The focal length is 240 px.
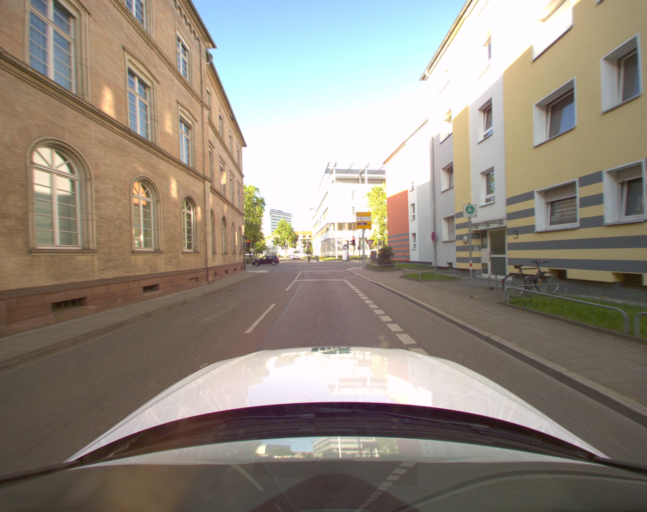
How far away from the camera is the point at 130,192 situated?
849 centimetres

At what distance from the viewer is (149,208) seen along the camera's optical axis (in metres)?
9.91

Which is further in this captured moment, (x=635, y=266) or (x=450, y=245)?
(x=450, y=245)

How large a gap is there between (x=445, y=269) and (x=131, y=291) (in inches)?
575

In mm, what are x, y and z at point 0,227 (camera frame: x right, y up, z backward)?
(-6920, 557, -5109)

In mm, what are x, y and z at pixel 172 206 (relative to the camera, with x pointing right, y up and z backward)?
(-6940, 2090, -10769)

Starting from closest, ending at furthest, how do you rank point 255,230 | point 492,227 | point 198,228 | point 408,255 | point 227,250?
point 492,227 < point 198,228 < point 227,250 < point 408,255 < point 255,230

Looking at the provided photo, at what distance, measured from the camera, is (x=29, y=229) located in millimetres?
5598

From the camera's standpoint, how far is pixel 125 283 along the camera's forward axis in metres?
8.10

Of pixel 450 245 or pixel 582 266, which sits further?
pixel 450 245

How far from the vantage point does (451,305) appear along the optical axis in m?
6.56

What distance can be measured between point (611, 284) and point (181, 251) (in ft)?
49.4

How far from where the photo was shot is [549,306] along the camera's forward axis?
5394mm

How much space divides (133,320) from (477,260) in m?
13.2

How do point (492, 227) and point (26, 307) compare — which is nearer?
point (26, 307)

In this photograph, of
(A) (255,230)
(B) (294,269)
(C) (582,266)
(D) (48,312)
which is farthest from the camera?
(A) (255,230)

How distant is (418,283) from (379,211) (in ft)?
114

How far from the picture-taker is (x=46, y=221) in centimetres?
651

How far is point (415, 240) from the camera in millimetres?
22715

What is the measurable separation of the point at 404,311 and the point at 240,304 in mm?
5178

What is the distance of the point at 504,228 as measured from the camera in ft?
32.4

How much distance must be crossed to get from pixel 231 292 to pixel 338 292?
541 cm

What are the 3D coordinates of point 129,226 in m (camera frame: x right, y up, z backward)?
(-6.88, 0.97, -8.40)
